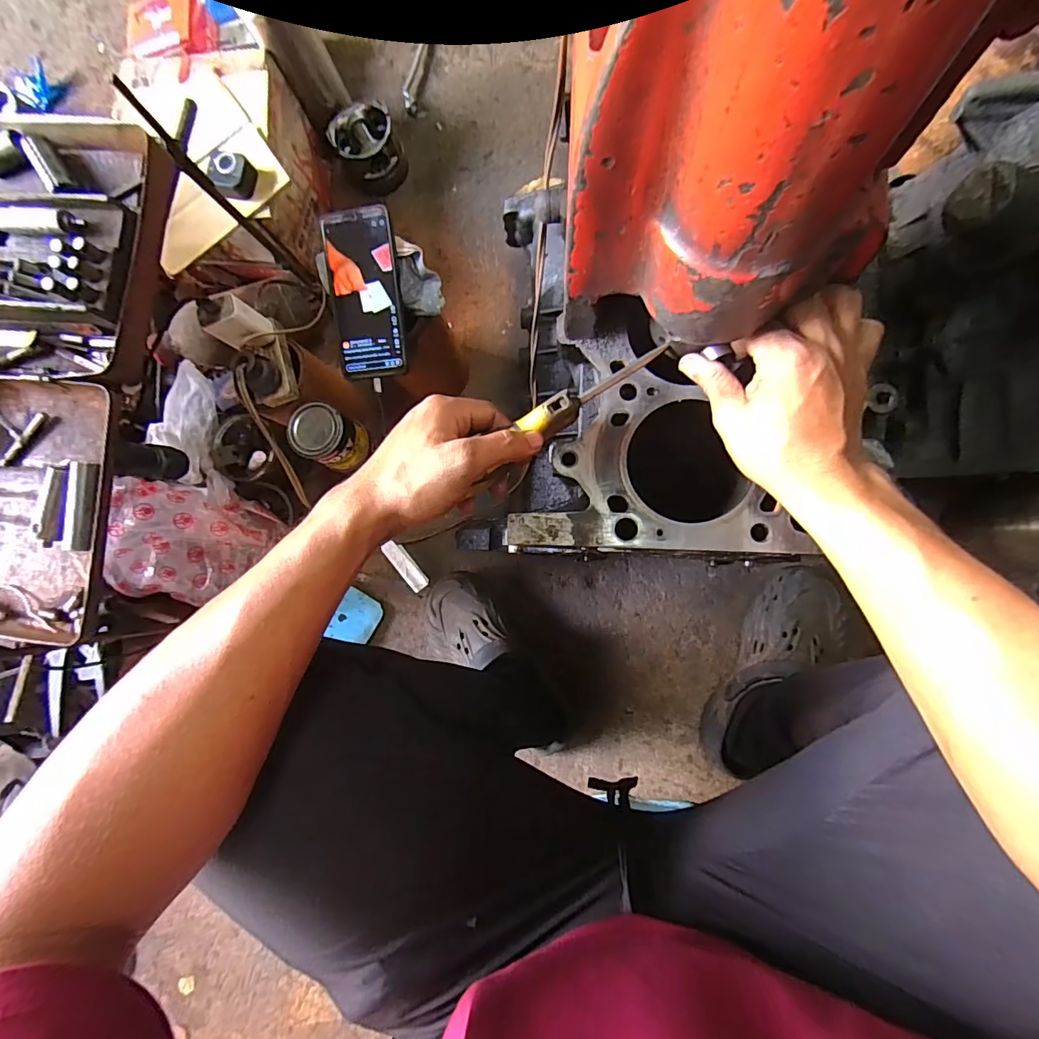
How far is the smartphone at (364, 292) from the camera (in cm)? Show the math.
Opposite edges: (355, 207), (374, 378)
Real size parallel to the image plane ≈ 18.4 cm
Size in the image = √((374 - 355)² + (378 - 207)²) = 172 px
Focal length ≈ 480 px
Depth = focal length · real size / size in the image = 480 · 18.4 / 172 = 51.3 cm
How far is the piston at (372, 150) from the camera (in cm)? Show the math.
Opposite edges: (344, 108), (393, 193)
Real size parallel to the image plane ≈ 14.9 cm
Size in the image = √((393 - 344)² + (193 - 108)²) = 98 px
Depth = focal length · real size / size in the image = 480 · 14.9 / 98 = 73.0 cm
